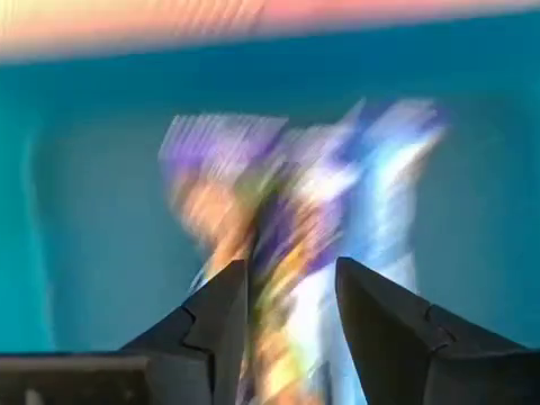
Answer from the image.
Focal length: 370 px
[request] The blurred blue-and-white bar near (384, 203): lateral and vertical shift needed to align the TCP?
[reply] 43 millimetres to the right; 5 millimetres up
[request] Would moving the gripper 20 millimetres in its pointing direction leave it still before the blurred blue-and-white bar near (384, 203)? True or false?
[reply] true
